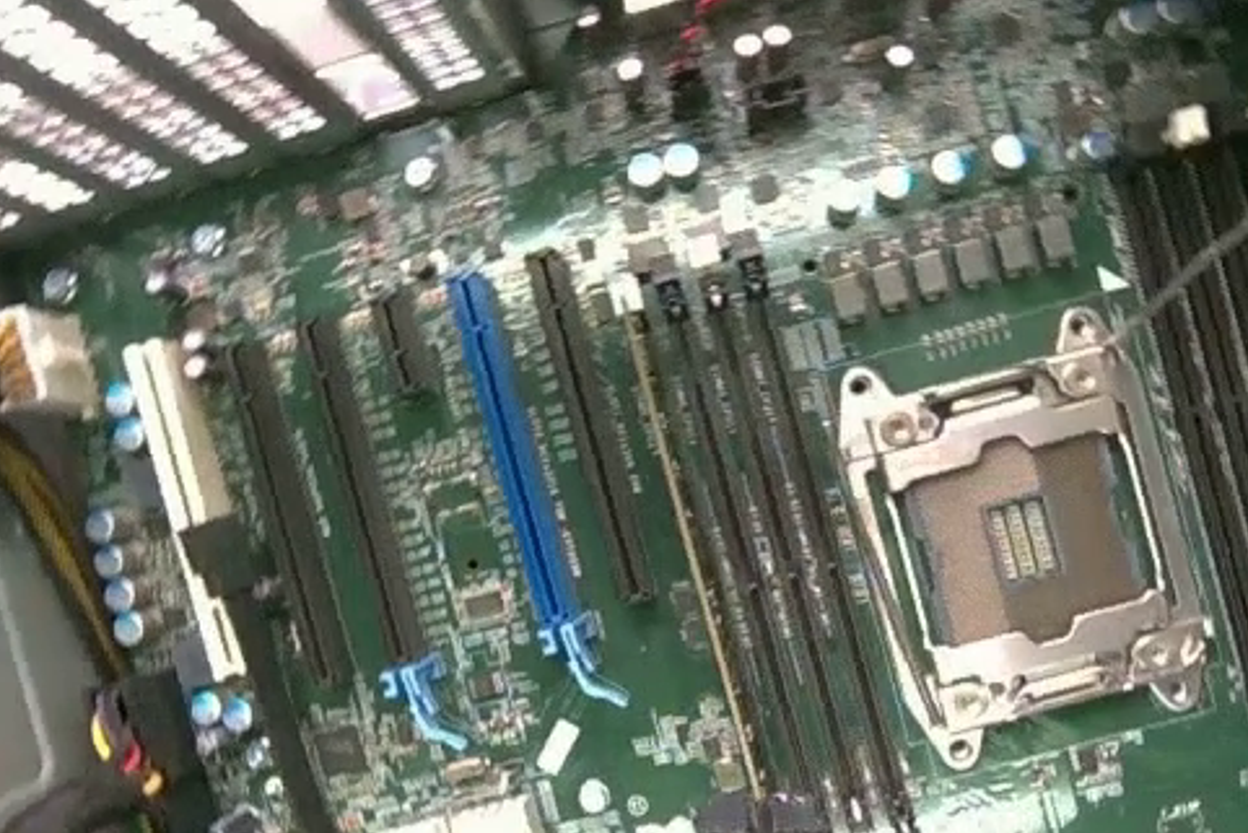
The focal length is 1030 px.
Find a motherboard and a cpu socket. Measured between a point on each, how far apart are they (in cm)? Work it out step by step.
Motherboard: pixel (696, 419), depth ≈ 25.5 cm
Cpu socket: pixel (1013, 507), depth ≈ 25.3 cm
Offset across the image ≈ 8.1 cm
Depth offset = 25.5 − 25.3 = 0.2 cm
Straight-line distance = √(offset across the image² + depth offset²) = √(8.1² + 0.2²) = 8.1 cm
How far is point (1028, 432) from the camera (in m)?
0.249
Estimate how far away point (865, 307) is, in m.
0.254
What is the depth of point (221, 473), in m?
0.264
